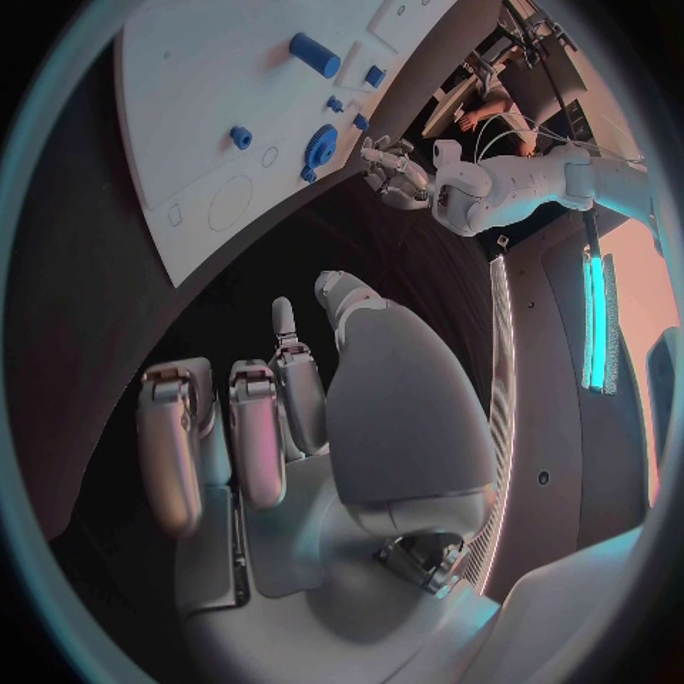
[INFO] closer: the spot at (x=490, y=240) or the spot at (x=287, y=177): the spot at (x=287, y=177)
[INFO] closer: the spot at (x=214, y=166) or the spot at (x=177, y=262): the spot at (x=214, y=166)
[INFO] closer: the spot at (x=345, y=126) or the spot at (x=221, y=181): the spot at (x=221, y=181)
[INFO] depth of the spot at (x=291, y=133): 0.172 meters
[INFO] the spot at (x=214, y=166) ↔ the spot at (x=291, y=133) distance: 0.111 meters
